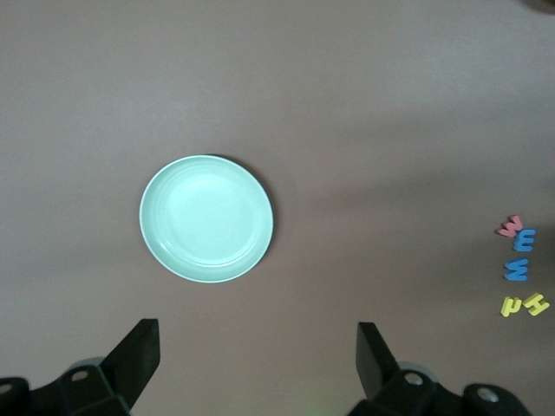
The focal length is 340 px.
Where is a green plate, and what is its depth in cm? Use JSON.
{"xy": [206, 218], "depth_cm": 52.3}
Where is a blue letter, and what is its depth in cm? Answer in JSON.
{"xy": [517, 266], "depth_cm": 54.1}
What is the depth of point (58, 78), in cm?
47.5
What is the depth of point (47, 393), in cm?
10.2
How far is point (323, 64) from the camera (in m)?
0.468
